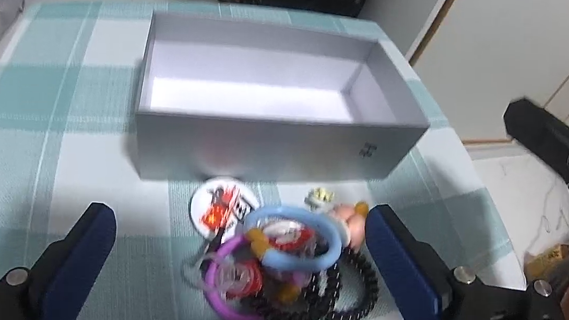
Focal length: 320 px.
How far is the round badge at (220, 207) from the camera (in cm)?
19.5
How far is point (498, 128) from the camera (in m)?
0.763
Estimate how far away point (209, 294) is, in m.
0.146
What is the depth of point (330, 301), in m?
0.145
